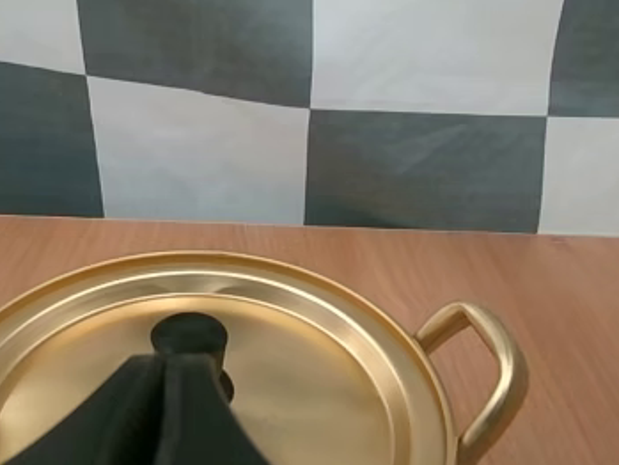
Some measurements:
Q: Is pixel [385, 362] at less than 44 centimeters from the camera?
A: yes
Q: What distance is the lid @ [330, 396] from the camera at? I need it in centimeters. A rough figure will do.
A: 23 centimeters, roughly.
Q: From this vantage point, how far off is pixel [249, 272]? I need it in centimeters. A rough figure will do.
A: 27 centimeters, roughly.
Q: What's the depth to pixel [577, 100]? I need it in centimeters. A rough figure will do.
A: Approximately 46 centimeters.
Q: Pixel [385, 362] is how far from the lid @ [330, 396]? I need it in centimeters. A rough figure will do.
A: The distance is about 2 centimeters.
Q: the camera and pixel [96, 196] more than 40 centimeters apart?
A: yes
